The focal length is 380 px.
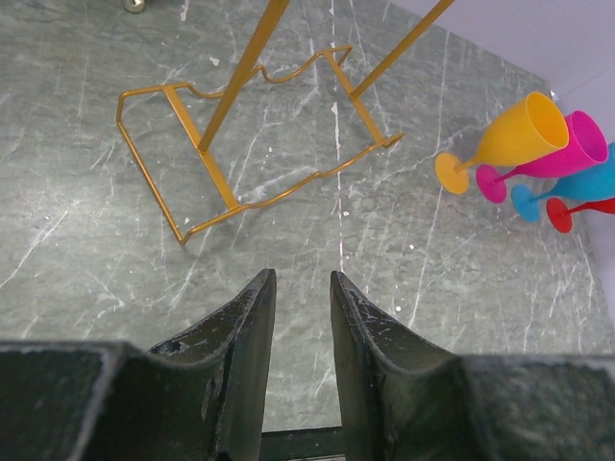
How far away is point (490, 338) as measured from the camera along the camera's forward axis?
54.8cm

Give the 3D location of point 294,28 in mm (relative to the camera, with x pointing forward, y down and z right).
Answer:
(562, -308, -18)

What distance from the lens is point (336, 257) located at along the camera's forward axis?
471mm

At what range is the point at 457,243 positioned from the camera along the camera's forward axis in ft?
1.896

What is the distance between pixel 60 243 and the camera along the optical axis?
13.47 inches

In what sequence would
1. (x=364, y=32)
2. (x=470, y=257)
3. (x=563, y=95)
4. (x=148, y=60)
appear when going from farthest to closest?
(x=563, y=95)
(x=364, y=32)
(x=470, y=257)
(x=148, y=60)

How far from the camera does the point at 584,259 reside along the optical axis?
0.727m

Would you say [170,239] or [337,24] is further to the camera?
[337,24]

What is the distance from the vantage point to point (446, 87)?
692 millimetres

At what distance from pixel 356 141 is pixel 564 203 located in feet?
1.656

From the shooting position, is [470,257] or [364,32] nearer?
[470,257]

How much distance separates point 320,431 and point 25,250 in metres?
0.338

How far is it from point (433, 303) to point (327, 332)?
0.575 feet

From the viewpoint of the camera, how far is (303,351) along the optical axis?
0.415 meters

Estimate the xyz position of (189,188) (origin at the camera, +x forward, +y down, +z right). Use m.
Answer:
(0.413, -0.049, -0.128)

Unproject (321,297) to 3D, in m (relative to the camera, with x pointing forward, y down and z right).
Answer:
(0.445, 0.076, 0.018)

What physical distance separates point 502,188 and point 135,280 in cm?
61.3

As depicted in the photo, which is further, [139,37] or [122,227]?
[139,37]

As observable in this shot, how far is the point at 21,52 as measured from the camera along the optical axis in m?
0.377

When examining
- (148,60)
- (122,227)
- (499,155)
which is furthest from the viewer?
(499,155)

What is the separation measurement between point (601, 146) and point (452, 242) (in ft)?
0.825

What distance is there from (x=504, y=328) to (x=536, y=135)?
28.7cm

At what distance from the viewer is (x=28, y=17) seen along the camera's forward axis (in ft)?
1.281
